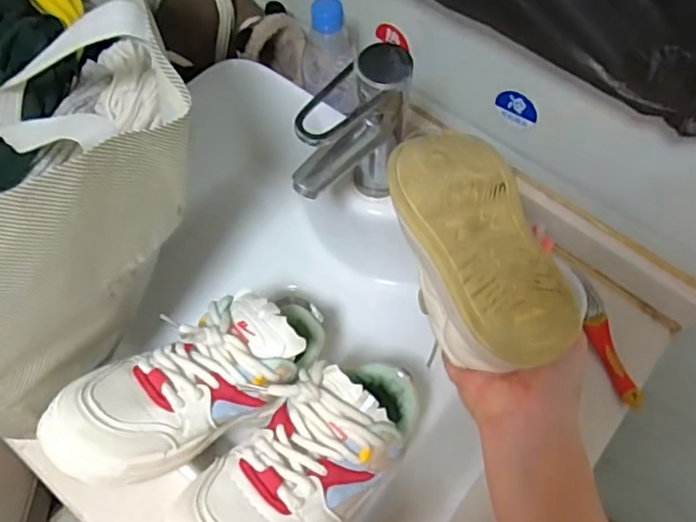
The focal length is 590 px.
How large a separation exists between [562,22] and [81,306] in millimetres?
432

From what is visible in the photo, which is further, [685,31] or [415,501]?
[415,501]

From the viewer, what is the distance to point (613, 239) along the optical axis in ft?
2.158

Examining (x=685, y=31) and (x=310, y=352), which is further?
(x=310, y=352)

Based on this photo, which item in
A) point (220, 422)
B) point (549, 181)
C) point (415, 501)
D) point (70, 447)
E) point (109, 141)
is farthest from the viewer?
point (549, 181)

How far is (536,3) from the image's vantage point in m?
0.487

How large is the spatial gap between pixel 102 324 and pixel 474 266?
280 mm

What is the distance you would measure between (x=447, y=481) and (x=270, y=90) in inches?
18.56

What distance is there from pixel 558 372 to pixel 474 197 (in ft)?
0.450

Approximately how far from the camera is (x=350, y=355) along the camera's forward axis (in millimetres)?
646

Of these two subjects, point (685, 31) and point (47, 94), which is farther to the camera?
point (47, 94)

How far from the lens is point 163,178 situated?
415mm

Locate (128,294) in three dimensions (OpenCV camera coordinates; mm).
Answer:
(-170, 26, 462)

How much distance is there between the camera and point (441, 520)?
463 millimetres

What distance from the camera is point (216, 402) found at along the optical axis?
0.453 metres

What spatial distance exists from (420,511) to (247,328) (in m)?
0.207

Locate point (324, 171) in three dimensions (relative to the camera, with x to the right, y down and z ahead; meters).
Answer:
(-0.019, -0.074, 0.489)

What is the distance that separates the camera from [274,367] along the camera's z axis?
466 millimetres

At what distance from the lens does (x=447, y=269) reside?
1.285 feet

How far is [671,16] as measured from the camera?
1.421ft

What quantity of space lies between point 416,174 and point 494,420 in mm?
188

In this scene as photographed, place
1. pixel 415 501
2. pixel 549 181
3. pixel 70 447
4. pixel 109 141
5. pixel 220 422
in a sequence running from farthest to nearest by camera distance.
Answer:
pixel 549 181 → pixel 415 501 → pixel 220 422 → pixel 70 447 → pixel 109 141

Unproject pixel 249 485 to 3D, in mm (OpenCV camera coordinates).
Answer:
(-68, 155, 408)
